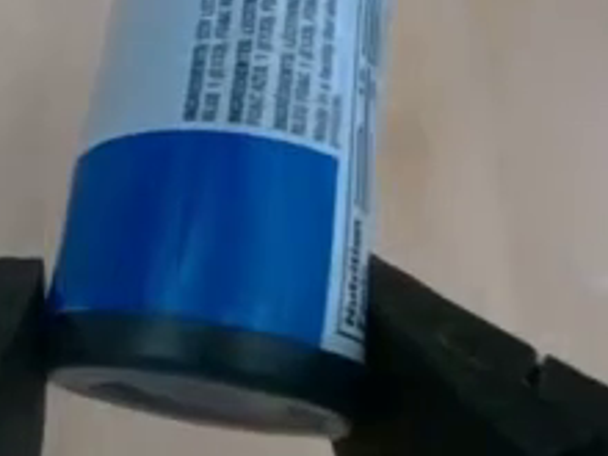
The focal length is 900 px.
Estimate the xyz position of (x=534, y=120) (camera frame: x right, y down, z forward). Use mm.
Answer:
(55, -27, 237)

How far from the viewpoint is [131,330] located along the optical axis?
3.47 inches

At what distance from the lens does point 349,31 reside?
0.102m

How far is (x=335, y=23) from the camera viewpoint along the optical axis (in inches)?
3.96

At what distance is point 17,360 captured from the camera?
75 mm

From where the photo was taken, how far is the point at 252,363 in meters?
0.087

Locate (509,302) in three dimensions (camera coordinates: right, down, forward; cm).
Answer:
(4.3, 1.6, 21.5)

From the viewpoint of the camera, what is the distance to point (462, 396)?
75 millimetres

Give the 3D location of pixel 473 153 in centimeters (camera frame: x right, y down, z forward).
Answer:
(3.8, -1.8, 22.3)

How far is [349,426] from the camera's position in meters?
0.094

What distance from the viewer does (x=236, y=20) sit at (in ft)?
0.321

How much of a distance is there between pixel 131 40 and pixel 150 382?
0.039 meters

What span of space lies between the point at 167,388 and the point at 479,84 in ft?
0.517

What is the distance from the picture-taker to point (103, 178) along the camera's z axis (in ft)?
0.313

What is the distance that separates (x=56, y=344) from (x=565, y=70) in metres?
0.189

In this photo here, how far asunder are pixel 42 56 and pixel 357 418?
0.109m
